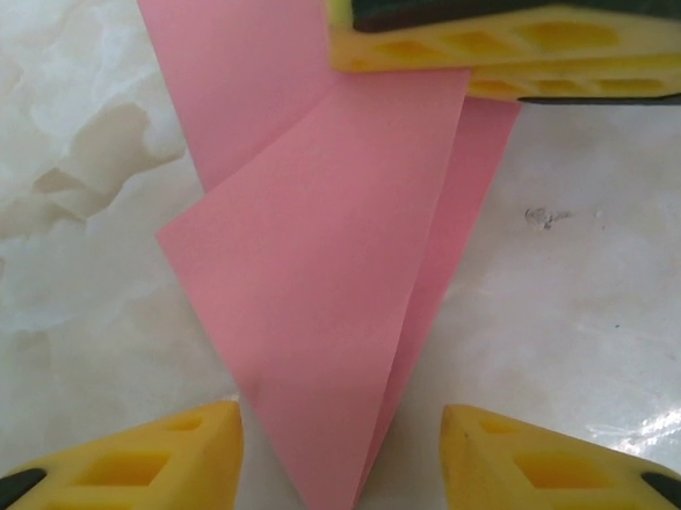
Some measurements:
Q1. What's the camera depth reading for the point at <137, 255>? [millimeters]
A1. 130 millimetres

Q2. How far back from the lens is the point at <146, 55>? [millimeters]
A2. 139 millimetres

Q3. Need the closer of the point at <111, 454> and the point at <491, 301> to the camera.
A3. the point at <111, 454>

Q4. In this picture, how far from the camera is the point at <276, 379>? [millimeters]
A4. 116 millimetres

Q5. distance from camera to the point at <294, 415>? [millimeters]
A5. 116 millimetres

